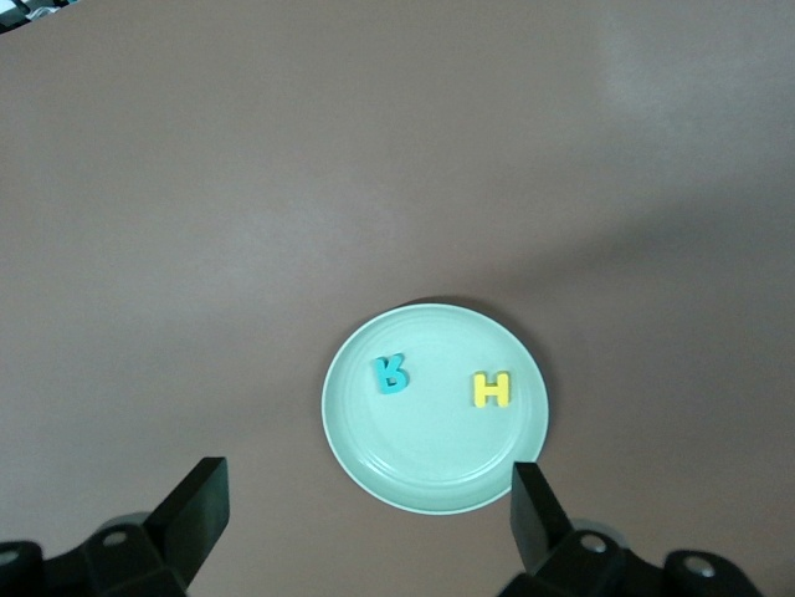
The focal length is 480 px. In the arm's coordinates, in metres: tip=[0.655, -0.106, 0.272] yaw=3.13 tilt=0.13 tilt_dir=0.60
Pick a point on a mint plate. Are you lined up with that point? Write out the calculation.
Mint plate: at (422, 460)
Spot straight below the gripper: (422, 324)
Gap right in the picture: about -0.001 m
Gap up in the picture: about -0.135 m
Picture right, in the arm's axes = (cos(yaw), sin(yaw)) = (cos(3.13), sin(3.13)) = (-1.000, 0.012)
Picture up, in the arm's axes = (-sin(yaw), cos(yaw)) = (-0.012, -1.000)
Move = gap right * picture right + gap up * picture up = -0.001 * (-1.000, 0.012) + (-0.135) * (-0.012, -1.000) = (0.003, 0.135) m
Target = tip + move = (0.655, -0.106) + (0.003, 0.135) = (0.658, 0.029) m
Length of the move = sqrt(0.003^2 + 0.135^2) = 0.135 m
Lined up (within 0.02 m)? 0.135 >= 0.02, so no
